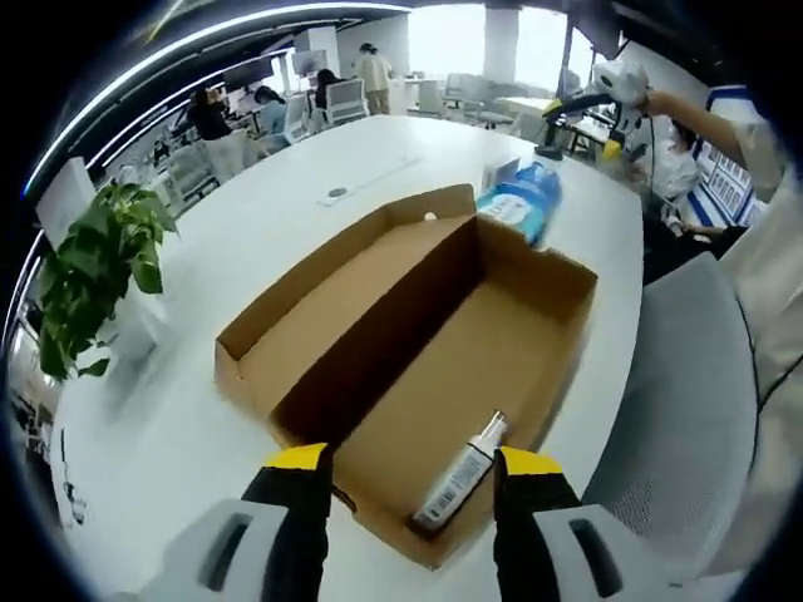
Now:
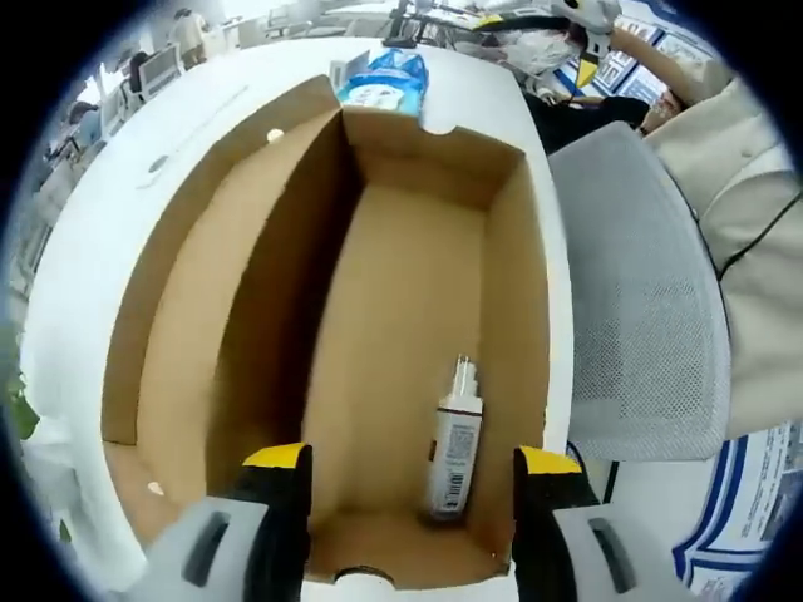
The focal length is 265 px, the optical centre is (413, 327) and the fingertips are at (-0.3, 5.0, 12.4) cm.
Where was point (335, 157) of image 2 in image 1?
[465, 250]
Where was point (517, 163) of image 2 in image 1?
[591, 287]
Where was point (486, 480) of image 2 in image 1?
[471, 507]
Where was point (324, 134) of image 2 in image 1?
[458, 233]
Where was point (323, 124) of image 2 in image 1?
[459, 225]
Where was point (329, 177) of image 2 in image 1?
[455, 264]
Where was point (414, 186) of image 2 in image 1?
[515, 289]
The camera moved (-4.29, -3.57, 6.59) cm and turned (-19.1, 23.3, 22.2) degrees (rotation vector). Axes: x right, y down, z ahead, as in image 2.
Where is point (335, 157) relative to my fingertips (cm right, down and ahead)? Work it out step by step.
In image 1: (465, 250)
Lens distortion: too large to triangulate
Depth by eye ≈ 17.0 cm
Right of the camera ≈ -6.1 cm
Down from the camera ≈ -13.4 cm
From the fingertips = (right, down, depth) - fingertips = (-6.1, -13.4, 17.0) - (-0.3, 5.0, 12.4) = (-5.8, -18.4, 4.6) cm
Between the fingers? no
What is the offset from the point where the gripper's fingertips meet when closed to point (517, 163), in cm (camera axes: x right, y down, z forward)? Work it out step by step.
In image 1: (591, 287)
Lens distortion: too large to triangulate
Depth by eye ≈ 17.7 cm
Right of the camera ≈ 8.6 cm
Down from the camera ≈ -13.6 cm
From the fingertips = (right, down, depth) - fingertips = (8.6, -13.6, 17.7) - (-0.3, 5.0, 12.4) = (8.9, -18.6, 5.3) cm
Between the fingers? no
